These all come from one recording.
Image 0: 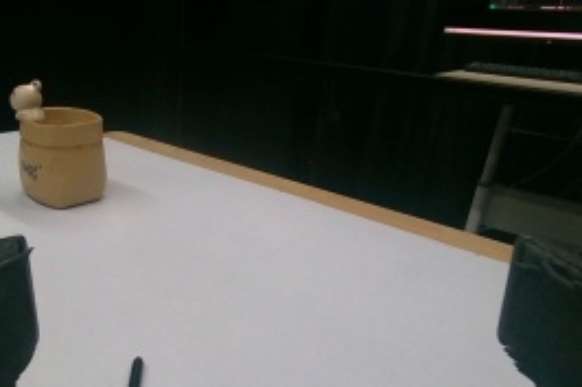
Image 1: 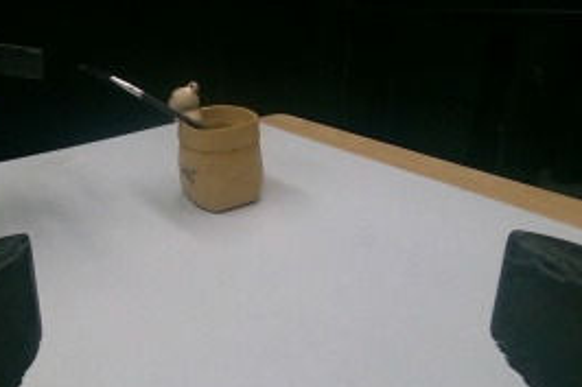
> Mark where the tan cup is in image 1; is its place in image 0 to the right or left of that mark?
left
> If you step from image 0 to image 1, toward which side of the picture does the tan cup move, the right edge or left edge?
right edge
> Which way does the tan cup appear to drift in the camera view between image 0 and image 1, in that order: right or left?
right
